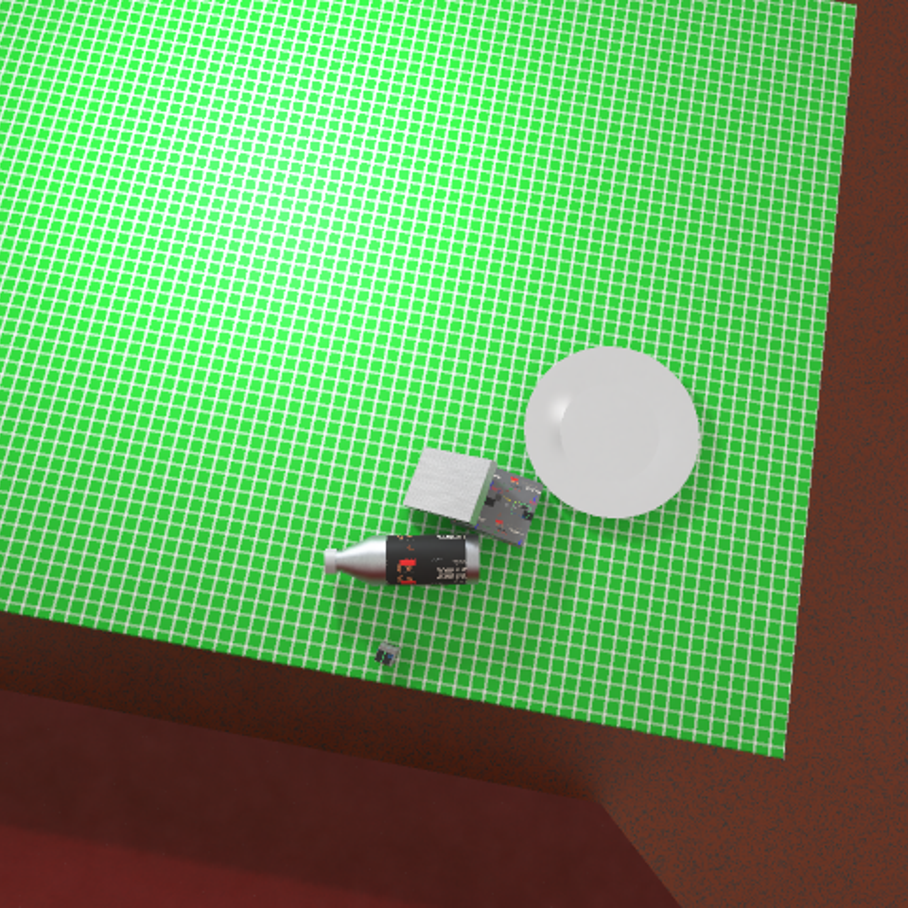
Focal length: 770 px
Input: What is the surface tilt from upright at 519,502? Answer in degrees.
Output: About 90°
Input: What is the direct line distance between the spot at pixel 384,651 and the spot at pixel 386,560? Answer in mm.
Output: About 100 mm
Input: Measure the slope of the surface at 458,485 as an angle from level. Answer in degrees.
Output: About 38°
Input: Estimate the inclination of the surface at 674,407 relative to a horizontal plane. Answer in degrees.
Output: About 15°
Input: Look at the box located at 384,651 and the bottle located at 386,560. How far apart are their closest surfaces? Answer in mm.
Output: About 64 mm
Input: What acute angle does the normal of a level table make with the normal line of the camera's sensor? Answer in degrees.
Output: About 11°
